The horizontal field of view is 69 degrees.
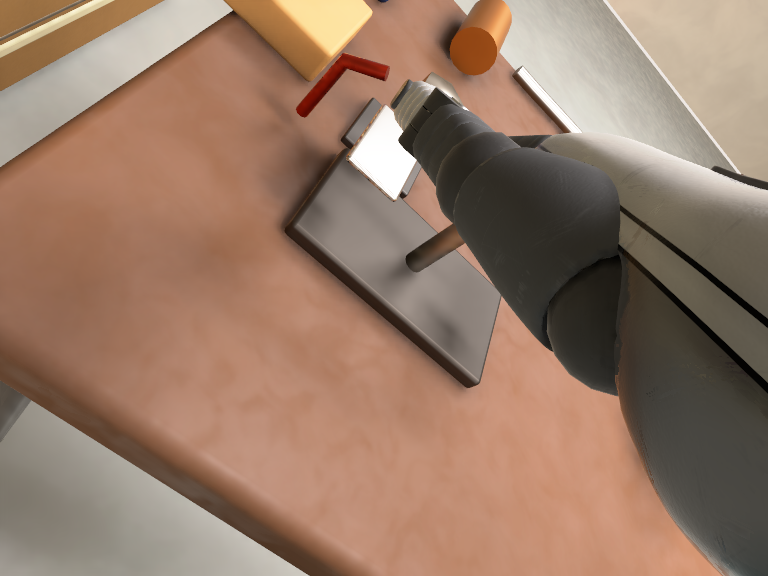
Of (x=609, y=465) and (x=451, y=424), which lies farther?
(x=609, y=465)

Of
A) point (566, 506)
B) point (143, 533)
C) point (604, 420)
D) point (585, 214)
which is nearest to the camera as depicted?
point (585, 214)

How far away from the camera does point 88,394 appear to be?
257 mm

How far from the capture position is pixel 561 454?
459 mm

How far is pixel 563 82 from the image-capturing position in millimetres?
3048

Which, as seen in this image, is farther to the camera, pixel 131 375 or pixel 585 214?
pixel 131 375

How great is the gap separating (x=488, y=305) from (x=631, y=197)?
0.368 meters

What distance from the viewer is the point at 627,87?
382.2cm

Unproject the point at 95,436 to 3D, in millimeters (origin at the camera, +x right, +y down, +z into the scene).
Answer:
(-144, 74, 279)

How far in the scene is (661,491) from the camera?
70 mm

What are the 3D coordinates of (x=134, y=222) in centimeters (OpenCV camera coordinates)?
(-13.5, -3.5, 30.2)

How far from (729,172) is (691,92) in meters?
5.548

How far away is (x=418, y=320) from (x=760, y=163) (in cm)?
574.6

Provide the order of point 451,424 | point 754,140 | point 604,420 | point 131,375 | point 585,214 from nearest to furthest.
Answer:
point 585,214
point 131,375
point 451,424
point 604,420
point 754,140

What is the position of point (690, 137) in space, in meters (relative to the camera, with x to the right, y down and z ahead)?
(2.412, -1.184, 4.393)

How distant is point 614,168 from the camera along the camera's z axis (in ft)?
0.319

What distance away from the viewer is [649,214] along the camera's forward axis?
0.081m

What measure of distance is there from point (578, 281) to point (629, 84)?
4.390m

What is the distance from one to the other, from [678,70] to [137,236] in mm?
5370

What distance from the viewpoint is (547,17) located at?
333.1cm

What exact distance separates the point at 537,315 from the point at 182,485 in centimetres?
25.5

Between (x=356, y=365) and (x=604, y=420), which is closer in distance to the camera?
(x=356, y=365)

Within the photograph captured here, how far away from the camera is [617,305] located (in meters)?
0.079
